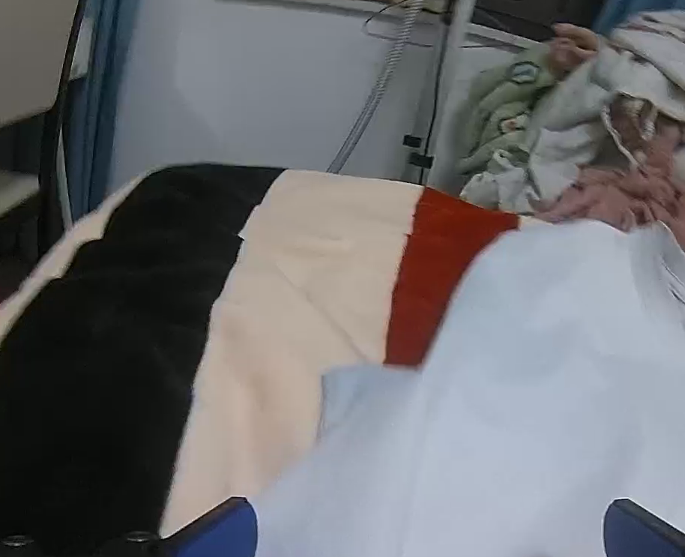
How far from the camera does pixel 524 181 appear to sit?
1.119 meters

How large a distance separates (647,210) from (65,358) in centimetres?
109.7

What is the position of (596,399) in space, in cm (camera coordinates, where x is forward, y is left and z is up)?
(28.8, -14.3, -6.6)

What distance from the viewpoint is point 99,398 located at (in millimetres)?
210

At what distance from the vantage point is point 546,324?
0.343 meters

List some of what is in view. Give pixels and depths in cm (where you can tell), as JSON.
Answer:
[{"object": "chair", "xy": [16, 74], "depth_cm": 93.5}, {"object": "shirt", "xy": [578, 449]}]

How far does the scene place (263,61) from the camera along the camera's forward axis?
5.128ft

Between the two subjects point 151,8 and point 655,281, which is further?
point 151,8

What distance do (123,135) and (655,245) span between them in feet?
5.467

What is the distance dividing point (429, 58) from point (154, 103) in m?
0.847

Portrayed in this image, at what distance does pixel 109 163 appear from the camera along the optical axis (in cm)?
170.0

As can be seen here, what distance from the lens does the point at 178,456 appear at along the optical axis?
0.200 m

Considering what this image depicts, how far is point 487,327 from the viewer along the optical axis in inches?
12.68

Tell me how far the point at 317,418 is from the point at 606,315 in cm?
24.8

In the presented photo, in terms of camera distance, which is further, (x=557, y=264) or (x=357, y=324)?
(x=557, y=264)

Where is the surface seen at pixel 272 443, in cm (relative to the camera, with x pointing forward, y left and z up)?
(22.2, 3.0, -6.6)

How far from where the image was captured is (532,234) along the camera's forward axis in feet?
1.346

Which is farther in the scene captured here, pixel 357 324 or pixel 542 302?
pixel 542 302
